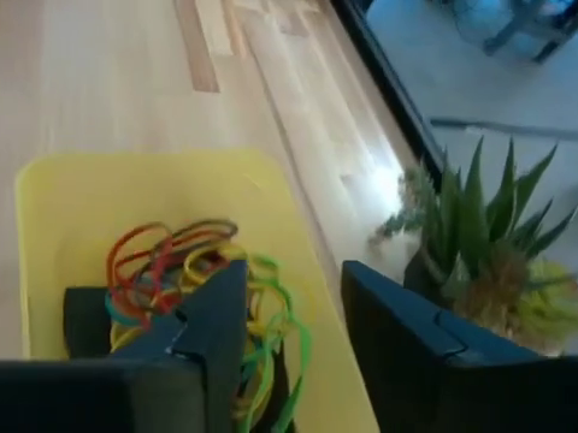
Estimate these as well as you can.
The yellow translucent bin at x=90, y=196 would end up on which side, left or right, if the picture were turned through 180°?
Right
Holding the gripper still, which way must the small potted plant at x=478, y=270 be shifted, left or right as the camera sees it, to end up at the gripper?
Left
